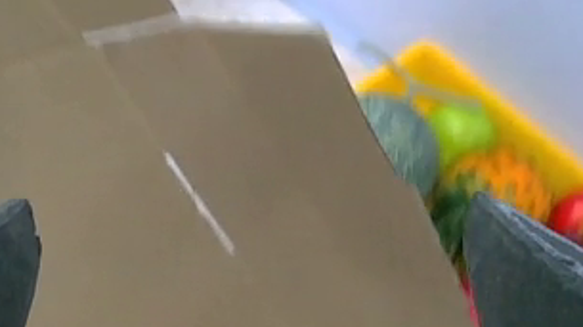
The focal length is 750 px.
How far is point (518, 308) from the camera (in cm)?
12.1
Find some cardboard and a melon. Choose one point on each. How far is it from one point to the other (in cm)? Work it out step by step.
Cardboard: pixel (243, 268), depth ≈ 35.2 cm
Melon: pixel (406, 134), depth ≈ 64.8 cm
Difference across the image ≈ 14.0 cm
Depth difference = 64.8 − 35.2 = 29.6 cm
Total distance = √(difference across the image² + depth difference²) = √(14.0² + 29.6²) = 32.7 cm
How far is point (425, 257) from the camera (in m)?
0.289
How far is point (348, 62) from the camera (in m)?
0.859
